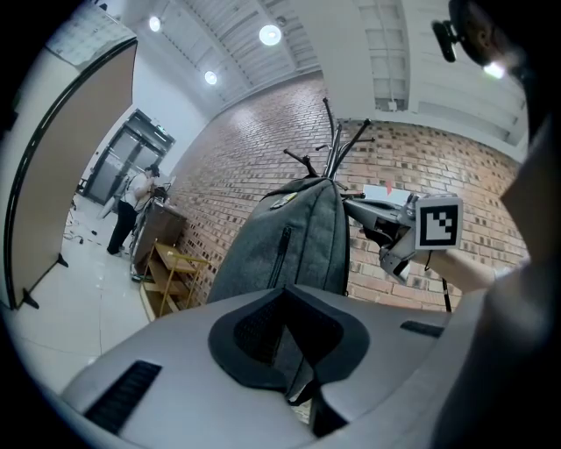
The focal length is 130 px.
Let me check the distance from the point at [236, 166] to the point at [365, 142]. Use a full sentence. The 3D distance between the point at [236, 166] and the point at [365, 142] comes to 136.4 centimetres.
Ranking the point at [236, 166] and the whole bag at [288, 246] by distance from the camera, which comes out farther? Use a full sentence. Of the point at [236, 166] and the whole bag at [288, 246], the one farther from the camera is the point at [236, 166].
Is the point at [373, 285] nearer the camera than the point at [281, 269] is? No
